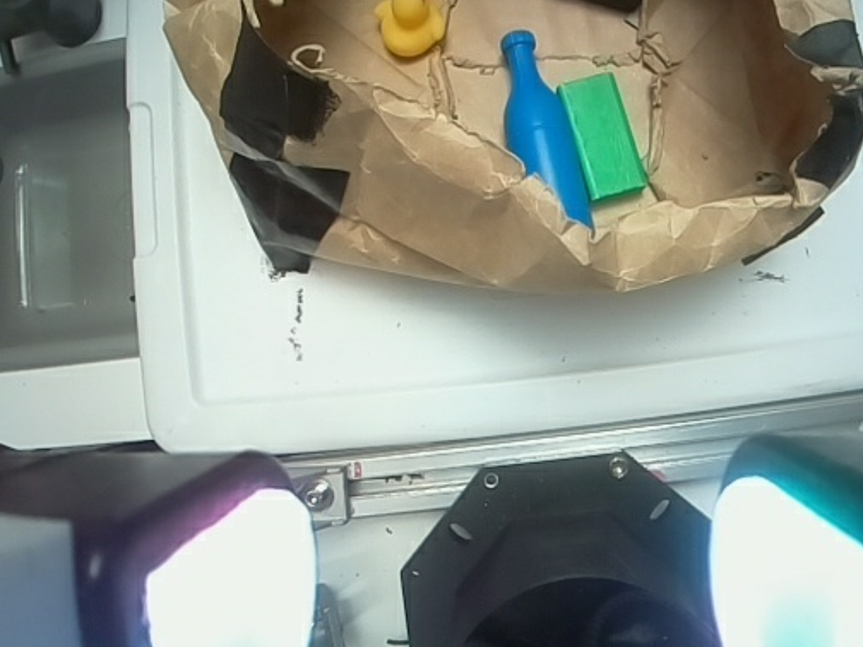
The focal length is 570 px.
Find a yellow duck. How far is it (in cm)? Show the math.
Pixel: (411, 23)
Endpoints: (382, 37), (435, 5)
Apparent span = √((435 - 382)² + (37 - 5)²) = 62 px
True span ≈ 3.1 cm
Distance from the camera = focal length · true span / apparent span = 570 · 3.1 / 62 = 28.5 cm
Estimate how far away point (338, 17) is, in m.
0.293
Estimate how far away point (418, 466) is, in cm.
27.7
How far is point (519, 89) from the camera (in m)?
0.275
